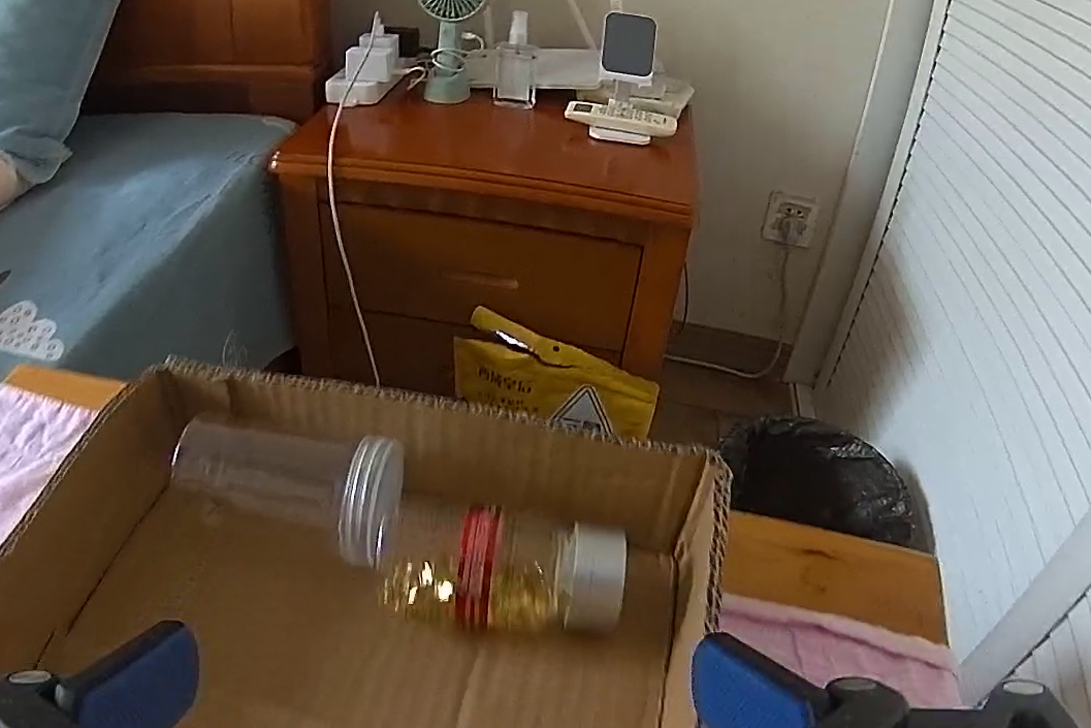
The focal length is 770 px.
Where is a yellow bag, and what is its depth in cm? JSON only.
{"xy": [557, 388], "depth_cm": 89.1}
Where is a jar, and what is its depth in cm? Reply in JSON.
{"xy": [279, 476], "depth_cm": 30.9}
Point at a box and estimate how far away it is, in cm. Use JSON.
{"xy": [526, 471], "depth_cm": 31.5}
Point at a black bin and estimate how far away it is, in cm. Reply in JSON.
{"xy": [815, 471], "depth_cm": 83.1}
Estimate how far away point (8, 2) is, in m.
0.754
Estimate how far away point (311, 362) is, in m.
1.027
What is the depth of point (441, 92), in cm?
92.6
